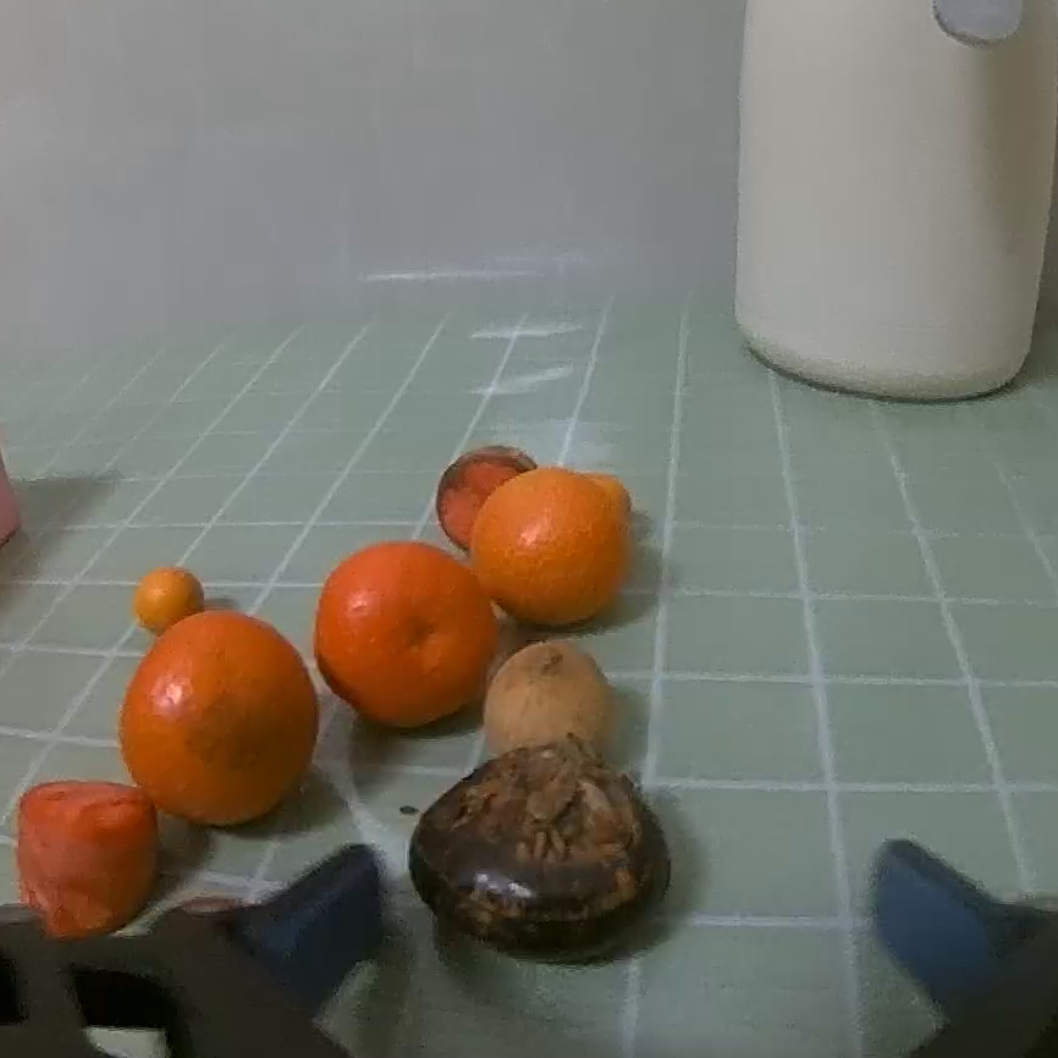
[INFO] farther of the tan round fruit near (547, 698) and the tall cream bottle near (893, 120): tall cream bottle
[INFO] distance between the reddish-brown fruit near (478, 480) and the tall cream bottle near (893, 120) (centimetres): 19
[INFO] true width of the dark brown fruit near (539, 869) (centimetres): 4
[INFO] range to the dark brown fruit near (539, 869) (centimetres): 14
